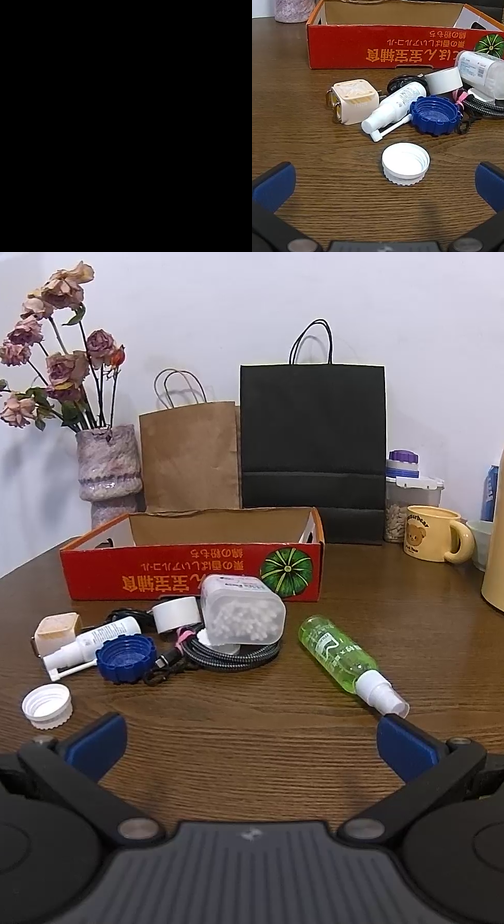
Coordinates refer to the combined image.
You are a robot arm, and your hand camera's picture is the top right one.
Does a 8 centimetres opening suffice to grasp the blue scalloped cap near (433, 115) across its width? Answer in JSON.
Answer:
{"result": true}
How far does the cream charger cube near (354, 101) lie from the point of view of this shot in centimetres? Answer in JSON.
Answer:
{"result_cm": 29.0}
